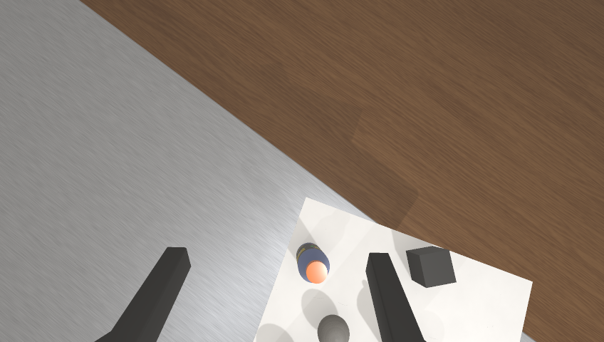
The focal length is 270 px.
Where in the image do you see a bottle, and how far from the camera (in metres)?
[312,263], 0.382 metres

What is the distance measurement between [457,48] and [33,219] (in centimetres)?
163.5

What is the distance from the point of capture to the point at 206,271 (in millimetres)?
508

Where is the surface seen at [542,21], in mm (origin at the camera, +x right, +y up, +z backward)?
(1201, 749, -1345)

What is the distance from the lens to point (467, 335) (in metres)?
0.515

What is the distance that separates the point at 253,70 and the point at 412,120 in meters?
0.758

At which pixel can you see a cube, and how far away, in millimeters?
(431,266), 475 millimeters

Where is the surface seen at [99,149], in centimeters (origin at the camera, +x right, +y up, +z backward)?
(-40.0, 4.1, -53.1)

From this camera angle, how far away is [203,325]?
0.494 metres

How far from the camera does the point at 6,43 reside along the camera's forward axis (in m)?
0.553

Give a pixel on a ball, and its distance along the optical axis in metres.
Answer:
(333, 329), 0.455 metres

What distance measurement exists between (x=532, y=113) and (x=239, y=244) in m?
1.478

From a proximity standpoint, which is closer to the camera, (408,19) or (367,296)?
(367,296)

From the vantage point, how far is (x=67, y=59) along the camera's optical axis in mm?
555

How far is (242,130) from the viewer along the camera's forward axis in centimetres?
55.2

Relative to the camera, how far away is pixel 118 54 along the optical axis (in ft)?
1.844

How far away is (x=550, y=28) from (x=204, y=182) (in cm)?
180.2

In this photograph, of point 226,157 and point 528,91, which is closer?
point 226,157

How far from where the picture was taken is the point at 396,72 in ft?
4.144

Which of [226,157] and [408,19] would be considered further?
[408,19]
